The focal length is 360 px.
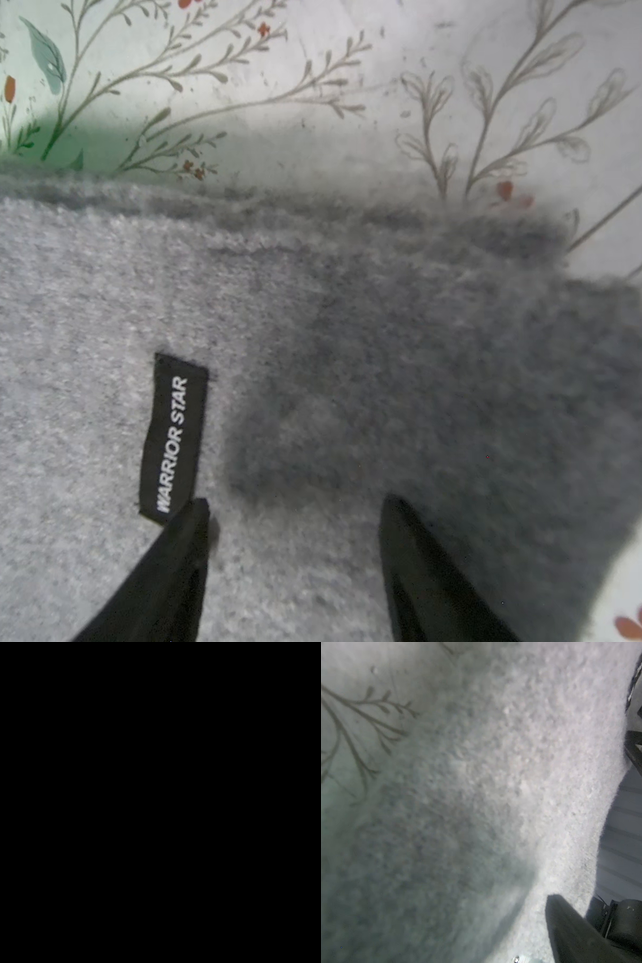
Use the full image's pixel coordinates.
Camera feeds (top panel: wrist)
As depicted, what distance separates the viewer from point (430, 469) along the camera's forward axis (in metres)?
0.090

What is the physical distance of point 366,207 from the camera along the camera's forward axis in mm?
123

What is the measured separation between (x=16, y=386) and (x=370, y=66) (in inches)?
6.11

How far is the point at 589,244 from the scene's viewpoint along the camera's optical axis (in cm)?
11.0

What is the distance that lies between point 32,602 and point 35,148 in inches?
6.79

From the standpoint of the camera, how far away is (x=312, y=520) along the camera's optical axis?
9.9cm

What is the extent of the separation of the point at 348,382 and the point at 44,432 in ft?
0.347

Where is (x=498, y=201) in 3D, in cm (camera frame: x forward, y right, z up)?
(11.4, 5.4, 3.4)

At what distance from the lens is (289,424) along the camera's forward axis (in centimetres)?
9.7

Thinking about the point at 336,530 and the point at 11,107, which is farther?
the point at 11,107

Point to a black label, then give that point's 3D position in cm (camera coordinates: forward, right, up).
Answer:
(175, 439), at (10.5, -4.4, -3.3)

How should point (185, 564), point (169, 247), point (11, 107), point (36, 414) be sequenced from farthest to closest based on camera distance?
1. point (11, 107)
2. point (36, 414)
3. point (169, 247)
4. point (185, 564)

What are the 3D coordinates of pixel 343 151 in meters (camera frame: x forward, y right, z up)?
(0.122, 0.007, 0.054)

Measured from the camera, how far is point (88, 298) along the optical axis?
0.106 meters

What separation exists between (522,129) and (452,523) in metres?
0.104

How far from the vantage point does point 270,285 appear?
0.092 m

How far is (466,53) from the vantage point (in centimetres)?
11.0

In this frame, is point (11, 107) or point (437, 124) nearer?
point (437, 124)
